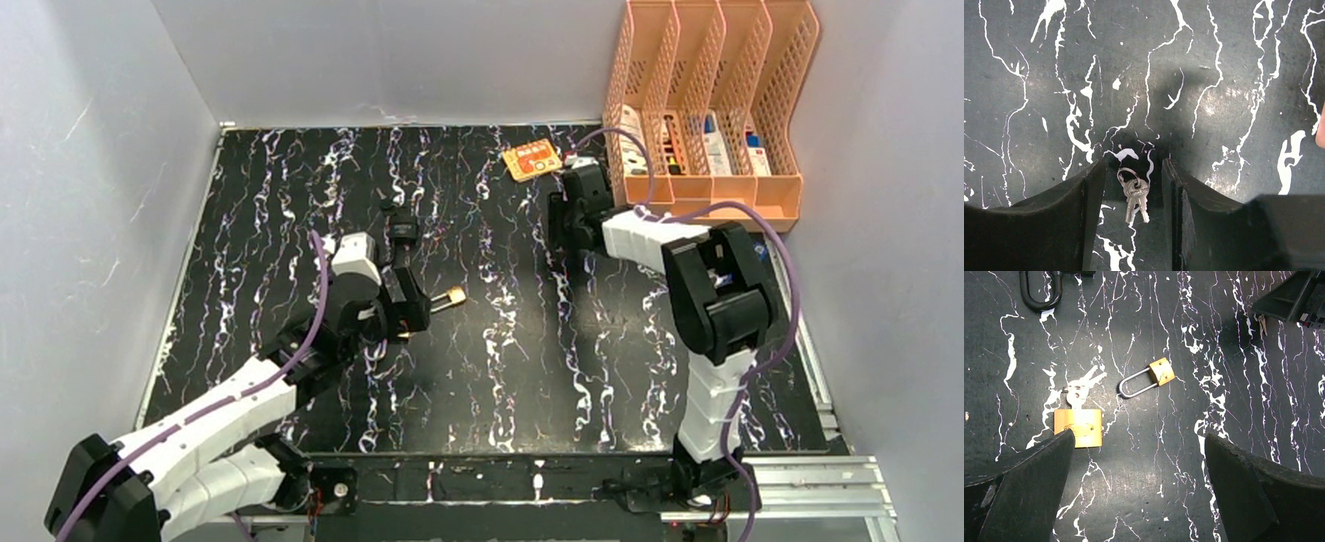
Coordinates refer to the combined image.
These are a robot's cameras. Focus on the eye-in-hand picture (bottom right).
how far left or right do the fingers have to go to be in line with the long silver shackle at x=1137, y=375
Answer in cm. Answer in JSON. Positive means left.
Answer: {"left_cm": 0.3}
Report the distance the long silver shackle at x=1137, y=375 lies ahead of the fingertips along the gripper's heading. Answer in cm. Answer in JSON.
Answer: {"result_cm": 11.8}
